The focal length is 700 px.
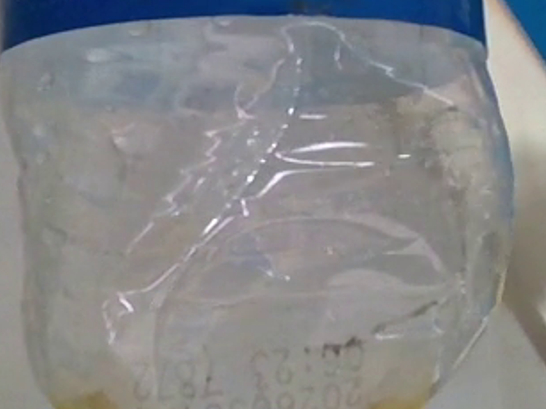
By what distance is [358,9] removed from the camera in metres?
0.068

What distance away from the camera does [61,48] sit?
0.070 m

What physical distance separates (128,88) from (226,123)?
0.035 ft

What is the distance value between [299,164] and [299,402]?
22 millimetres

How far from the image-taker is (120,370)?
0.066 meters

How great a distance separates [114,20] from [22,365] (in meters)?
0.341

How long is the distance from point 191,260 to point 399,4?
0.108ft

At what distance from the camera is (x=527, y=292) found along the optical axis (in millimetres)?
743

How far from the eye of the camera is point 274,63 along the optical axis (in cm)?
6.7

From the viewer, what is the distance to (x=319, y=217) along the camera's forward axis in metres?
0.068

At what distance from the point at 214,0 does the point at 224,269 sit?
26 millimetres

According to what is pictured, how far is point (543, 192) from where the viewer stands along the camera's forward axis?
69.7cm

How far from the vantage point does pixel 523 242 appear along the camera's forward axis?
72.8 cm

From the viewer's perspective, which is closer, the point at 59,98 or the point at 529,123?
the point at 59,98

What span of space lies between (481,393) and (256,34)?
588 mm

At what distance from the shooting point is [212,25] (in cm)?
6.7

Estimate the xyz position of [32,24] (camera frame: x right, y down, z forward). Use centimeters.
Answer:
(-2.5, -1.9, 7.1)

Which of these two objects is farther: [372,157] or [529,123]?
[529,123]

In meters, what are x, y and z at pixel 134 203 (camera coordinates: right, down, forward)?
(-0.014, 0.000, 0.068)

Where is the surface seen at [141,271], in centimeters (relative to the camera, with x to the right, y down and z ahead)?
(-1.3, 0.6, 6.7)
